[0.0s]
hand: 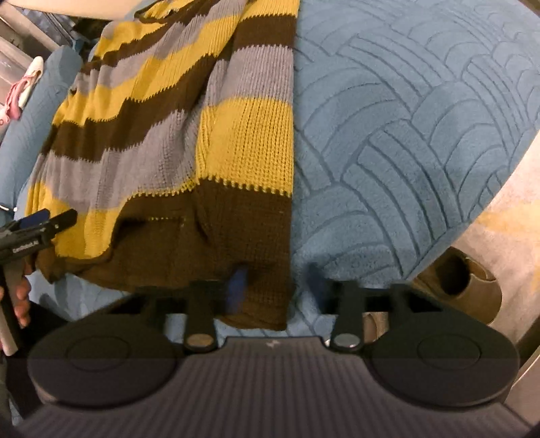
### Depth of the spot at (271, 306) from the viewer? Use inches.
5.2 in

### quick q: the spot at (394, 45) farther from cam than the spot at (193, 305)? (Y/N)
Y

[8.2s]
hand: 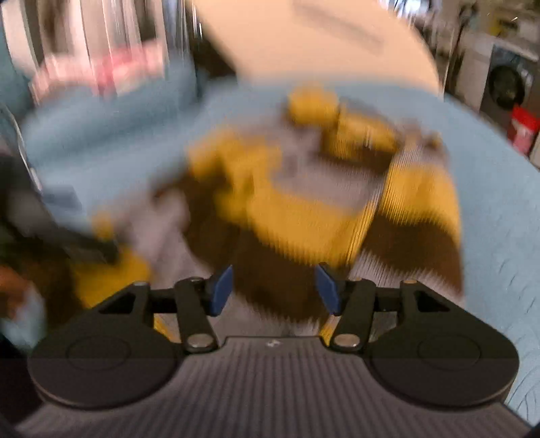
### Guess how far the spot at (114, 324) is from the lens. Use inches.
2.4 in

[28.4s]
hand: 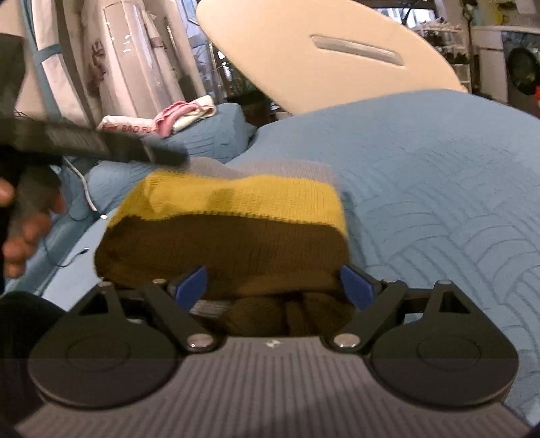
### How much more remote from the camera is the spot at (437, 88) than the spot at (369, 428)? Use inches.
25.0 in

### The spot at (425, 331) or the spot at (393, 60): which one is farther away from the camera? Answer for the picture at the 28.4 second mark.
The spot at (393, 60)

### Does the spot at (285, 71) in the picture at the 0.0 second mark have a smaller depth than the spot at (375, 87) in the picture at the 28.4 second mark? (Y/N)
Y

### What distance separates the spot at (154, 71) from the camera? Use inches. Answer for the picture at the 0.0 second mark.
8.1 in

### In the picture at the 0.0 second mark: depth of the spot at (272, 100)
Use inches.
5.1 in

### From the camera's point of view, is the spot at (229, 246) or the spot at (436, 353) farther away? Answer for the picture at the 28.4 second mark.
The spot at (229, 246)

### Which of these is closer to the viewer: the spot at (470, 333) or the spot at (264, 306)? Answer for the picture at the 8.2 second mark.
The spot at (470, 333)

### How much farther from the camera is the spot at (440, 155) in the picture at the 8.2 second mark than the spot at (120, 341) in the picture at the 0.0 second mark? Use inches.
9.3 in

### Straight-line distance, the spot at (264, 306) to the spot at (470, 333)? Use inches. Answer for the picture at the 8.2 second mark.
5.5 in

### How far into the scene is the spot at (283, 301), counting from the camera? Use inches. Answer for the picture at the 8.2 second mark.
6.9 in

